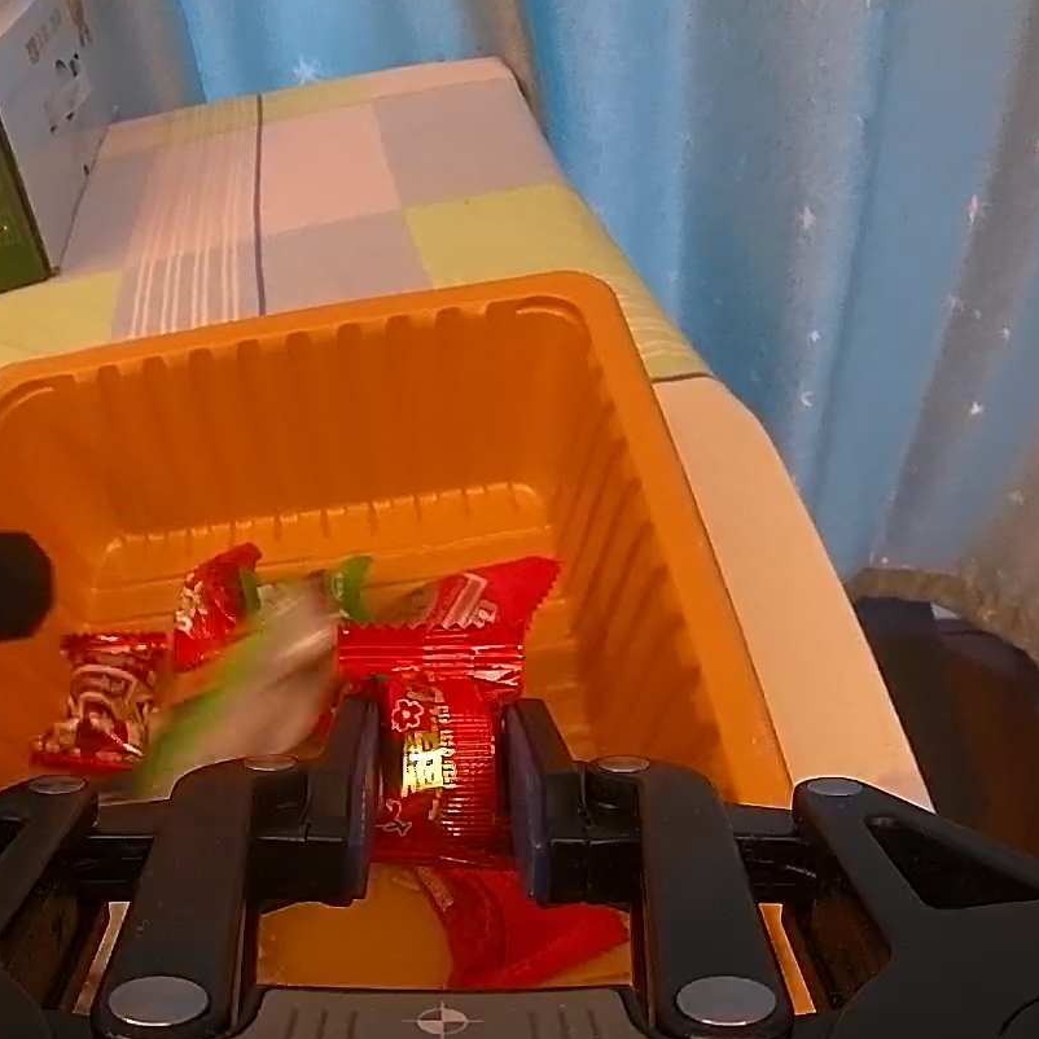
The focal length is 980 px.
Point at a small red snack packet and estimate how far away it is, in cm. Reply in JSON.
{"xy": [216, 590], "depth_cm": 29.3}
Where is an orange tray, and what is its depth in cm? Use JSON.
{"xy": [432, 432], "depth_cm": 32.7}
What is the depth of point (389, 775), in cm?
13.0
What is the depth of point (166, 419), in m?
0.318
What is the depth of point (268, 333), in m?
0.309
